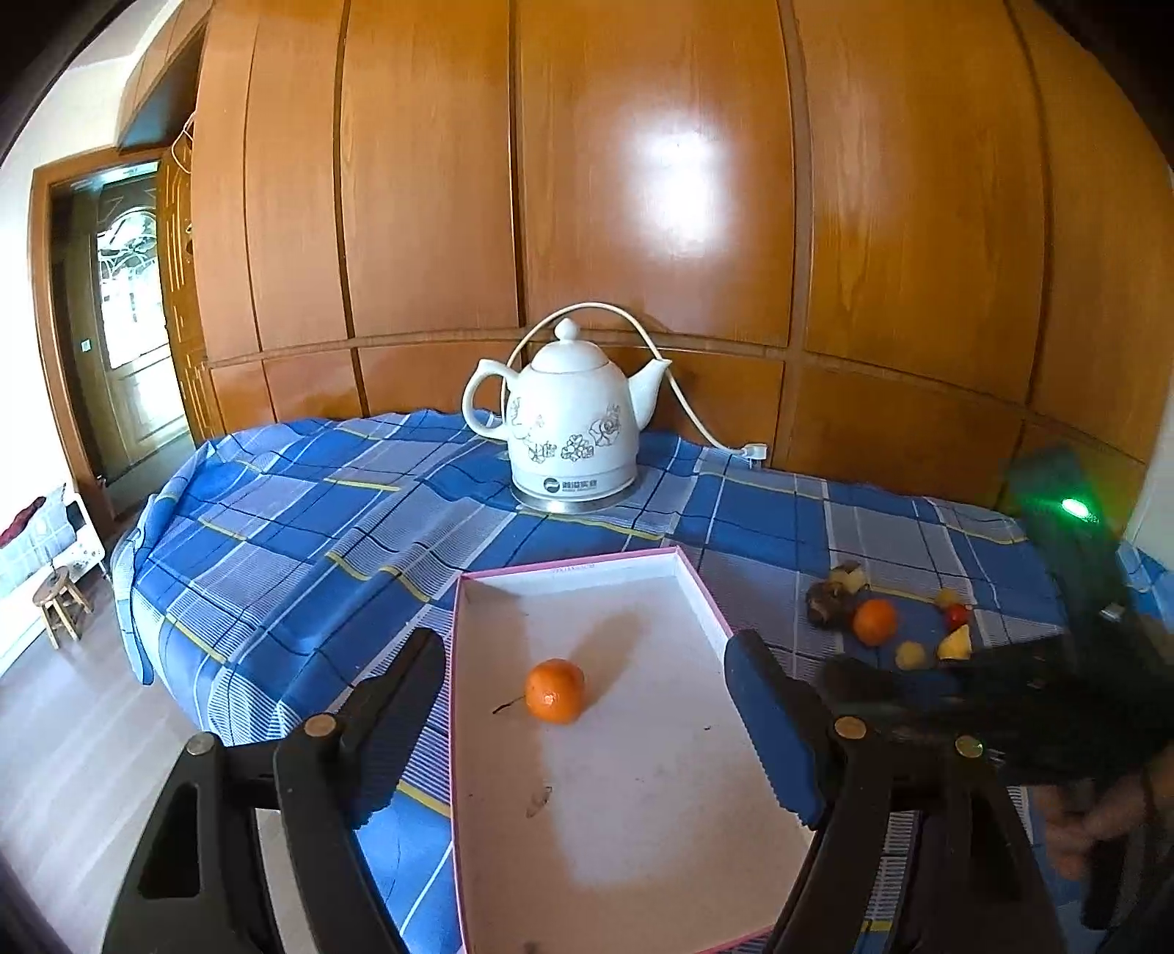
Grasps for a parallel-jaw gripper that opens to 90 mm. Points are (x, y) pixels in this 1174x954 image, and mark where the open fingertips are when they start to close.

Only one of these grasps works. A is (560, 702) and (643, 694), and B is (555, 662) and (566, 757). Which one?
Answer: B

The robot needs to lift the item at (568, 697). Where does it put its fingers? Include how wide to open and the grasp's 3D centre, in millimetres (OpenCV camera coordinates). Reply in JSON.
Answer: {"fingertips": [[514, 706], [600, 706]], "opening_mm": 55, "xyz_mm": [-17, 124, 270]}

